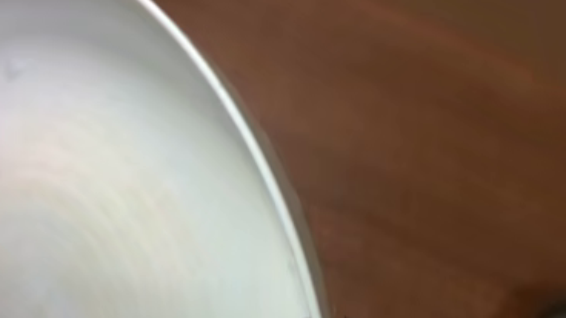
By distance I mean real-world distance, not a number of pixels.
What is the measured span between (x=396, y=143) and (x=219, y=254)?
33.1 centimetres

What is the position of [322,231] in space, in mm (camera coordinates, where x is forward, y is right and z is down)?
(376, 30, 54)

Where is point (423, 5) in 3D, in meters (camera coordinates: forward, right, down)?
(0.495, 0.143, -0.156)

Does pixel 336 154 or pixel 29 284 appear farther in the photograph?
pixel 336 154

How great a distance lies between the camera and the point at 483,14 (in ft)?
1.528

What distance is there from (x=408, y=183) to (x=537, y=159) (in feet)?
0.415

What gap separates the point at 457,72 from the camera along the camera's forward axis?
0.476 meters

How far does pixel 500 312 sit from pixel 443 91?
0.210 metres

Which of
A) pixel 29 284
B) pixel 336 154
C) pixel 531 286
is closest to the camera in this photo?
pixel 29 284

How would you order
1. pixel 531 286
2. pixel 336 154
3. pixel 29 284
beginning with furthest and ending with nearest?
pixel 336 154 → pixel 531 286 → pixel 29 284

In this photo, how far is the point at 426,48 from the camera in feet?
1.615

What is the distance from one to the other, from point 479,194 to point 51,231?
343 millimetres

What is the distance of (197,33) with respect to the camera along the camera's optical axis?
19.09 inches

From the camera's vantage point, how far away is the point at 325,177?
0.402m

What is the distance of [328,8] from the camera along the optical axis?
516 mm

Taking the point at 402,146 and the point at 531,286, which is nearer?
the point at 531,286

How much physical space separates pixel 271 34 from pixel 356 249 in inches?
9.18

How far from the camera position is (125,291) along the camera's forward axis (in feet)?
0.440

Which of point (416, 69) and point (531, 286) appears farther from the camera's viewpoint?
point (416, 69)

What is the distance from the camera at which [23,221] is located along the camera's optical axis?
0.477ft

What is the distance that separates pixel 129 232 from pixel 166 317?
0.076ft

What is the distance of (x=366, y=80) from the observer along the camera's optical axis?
463mm

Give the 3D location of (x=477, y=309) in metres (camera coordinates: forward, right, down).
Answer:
(0.347, 0.140, 0.109)
